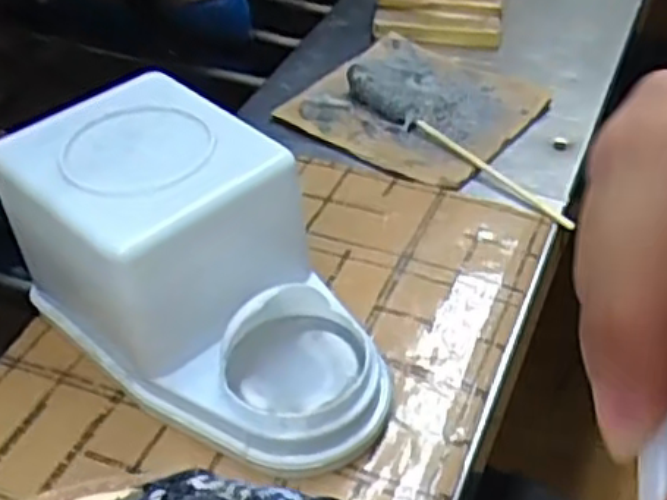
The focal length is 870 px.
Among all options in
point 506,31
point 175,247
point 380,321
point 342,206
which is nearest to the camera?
point 175,247

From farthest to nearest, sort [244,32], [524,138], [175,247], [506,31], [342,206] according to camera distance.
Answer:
[244,32] → [506,31] → [524,138] → [342,206] → [175,247]

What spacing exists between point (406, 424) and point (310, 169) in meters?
0.205

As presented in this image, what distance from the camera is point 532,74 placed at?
654 millimetres

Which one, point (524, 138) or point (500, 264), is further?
point (524, 138)

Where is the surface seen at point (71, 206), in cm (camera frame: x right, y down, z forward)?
(-10.6, -1.8, 37.2)

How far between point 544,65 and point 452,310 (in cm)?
28.3

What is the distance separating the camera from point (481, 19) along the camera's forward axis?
667 mm

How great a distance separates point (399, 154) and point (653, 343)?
1.472ft

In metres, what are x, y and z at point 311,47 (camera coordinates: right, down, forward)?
(-0.016, -0.155, 0.674)

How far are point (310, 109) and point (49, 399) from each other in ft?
0.880

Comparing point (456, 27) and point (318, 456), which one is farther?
point (456, 27)

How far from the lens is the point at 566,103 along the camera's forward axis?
0.609 metres

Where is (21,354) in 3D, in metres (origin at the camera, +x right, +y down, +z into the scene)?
(-0.153, 0.052, 0.454)

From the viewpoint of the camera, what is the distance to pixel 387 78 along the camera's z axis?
631 mm

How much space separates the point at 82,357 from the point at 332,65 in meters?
0.308

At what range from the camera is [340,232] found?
505mm

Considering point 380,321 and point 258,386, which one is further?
point 380,321

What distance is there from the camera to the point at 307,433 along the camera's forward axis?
1.213 feet

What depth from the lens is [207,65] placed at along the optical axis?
0.748m

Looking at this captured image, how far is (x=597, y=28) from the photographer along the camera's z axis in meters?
0.687

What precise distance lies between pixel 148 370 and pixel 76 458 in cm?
4.9

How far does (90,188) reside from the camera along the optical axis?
379 millimetres
